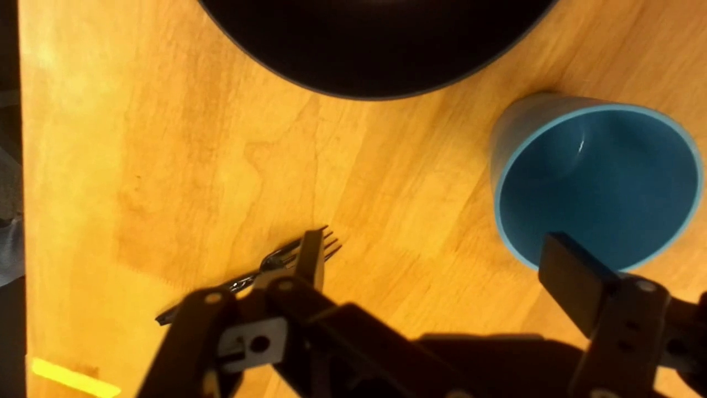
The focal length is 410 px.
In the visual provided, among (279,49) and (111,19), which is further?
(111,19)

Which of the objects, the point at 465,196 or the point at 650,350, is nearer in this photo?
the point at 650,350

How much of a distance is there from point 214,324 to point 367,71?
13.7 centimetres

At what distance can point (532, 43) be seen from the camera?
21.9 cm

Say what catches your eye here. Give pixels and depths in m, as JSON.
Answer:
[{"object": "blue cup", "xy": [597, 182], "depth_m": 0.218}, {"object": "fork", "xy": [270, 262], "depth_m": 0.286}]

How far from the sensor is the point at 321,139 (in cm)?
25.7

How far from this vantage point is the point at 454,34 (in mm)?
203

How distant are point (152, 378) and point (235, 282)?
0.785ft

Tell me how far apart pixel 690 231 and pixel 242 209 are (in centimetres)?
29.0

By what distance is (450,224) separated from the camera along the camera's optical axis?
271 mm

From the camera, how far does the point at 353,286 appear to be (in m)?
0.303

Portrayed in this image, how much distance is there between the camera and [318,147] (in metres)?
0.260

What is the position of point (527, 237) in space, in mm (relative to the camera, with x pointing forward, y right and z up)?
(196, 83, -18)

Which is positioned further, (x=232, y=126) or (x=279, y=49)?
(x=232, y=126)

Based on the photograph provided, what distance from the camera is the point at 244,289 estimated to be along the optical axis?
31.4 cm

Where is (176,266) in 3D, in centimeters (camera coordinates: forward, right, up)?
(31.8, -14.0, -5.1)

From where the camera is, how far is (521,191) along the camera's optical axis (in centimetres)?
23.7

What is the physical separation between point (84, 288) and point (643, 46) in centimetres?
42.9
